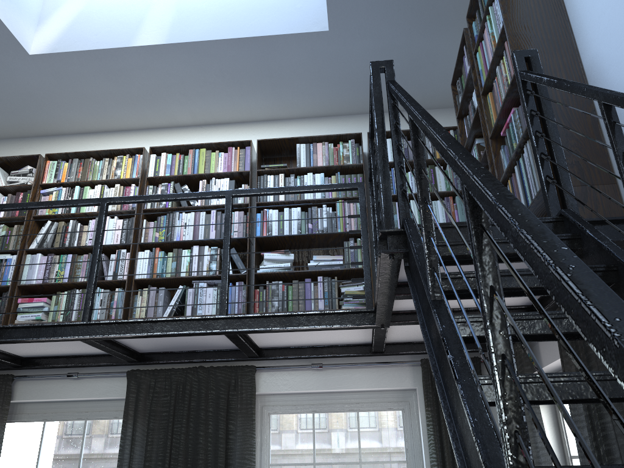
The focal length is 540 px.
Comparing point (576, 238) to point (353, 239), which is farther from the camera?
point (353, 239)

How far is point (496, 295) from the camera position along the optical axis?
800 mm

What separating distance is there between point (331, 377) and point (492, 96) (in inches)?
86.4

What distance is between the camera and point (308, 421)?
3.87 meters

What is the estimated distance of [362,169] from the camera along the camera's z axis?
430 centimetres

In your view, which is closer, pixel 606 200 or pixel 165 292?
pixel 606 200

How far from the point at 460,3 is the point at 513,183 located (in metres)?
1.65

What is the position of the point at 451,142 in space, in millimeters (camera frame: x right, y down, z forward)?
(280, -141, 1088)

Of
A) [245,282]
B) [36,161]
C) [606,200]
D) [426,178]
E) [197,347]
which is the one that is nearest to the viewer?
[426,178]

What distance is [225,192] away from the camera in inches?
137

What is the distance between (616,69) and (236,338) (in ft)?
7.97

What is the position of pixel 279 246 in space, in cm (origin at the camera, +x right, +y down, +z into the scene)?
(-25, 27, 421)

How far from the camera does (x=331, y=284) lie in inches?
152

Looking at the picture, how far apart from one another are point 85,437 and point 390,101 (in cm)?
335

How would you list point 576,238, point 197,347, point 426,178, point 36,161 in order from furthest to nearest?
point 36,161, point 197,347, point 576,238, point 426,178

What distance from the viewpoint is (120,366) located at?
13.2 ft

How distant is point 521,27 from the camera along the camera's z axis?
97.9 inches

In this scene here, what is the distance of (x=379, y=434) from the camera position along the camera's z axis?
379 centimetres

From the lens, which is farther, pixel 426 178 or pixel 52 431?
pixel 52 431

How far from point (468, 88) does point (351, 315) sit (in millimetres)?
1593

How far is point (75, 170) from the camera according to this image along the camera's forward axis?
14.6 ft

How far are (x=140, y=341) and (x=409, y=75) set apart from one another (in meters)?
2.84

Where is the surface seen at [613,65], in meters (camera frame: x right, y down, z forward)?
(1.18, -0.57, 2.10)
